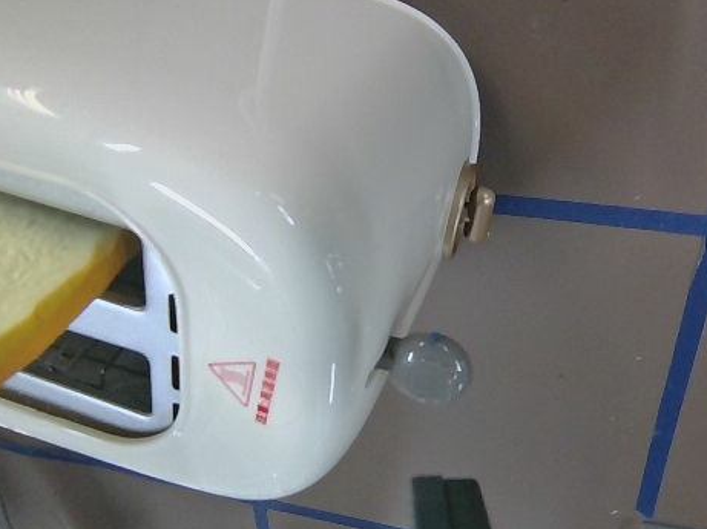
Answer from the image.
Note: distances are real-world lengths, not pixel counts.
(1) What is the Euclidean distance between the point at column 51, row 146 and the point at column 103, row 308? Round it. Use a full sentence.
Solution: The vector from the point at column 51, row 146 to the point at column 103, row 308 has a length of 5 centimetres.
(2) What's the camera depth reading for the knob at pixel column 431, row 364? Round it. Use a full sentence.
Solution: The camera sees the knob at pixel column 431, row 364 at a depth of 20 centimetres.
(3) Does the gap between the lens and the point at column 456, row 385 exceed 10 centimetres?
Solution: Yes.
